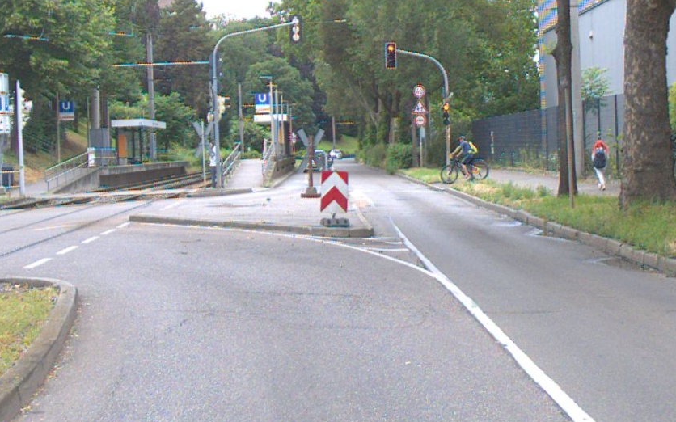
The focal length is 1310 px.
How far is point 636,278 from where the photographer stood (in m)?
16.4

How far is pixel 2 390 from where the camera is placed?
7.52 m

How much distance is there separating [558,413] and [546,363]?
77.5 inches

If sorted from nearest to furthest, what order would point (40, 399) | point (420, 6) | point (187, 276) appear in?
point (40, 399) → point (187, 276) → point (420, 6)

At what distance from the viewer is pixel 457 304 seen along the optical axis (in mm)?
13194

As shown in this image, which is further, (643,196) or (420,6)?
(420,6)

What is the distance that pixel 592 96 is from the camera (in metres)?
45.9

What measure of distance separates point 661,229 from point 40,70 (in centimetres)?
4631

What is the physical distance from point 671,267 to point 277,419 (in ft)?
33.9

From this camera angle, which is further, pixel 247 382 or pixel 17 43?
pixel 17 43

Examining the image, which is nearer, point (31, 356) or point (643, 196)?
point (31, 356)

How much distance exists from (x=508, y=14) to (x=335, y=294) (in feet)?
214

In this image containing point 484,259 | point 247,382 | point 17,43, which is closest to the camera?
point 247,382

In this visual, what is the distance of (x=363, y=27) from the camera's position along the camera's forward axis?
68.9m

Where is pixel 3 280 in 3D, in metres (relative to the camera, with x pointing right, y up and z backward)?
(-3.89, -0.77, -15.24)

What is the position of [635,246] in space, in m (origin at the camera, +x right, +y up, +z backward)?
(4.33, -0.50, -19.06)

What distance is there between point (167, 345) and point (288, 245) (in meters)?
10.7

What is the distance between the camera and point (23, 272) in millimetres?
16758

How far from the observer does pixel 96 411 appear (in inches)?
299

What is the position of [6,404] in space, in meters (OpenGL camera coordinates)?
(-1.78, -0.98, -7.05)

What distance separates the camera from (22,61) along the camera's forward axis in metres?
61.7

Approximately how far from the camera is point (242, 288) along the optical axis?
14.5 metres

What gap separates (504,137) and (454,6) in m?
9.24
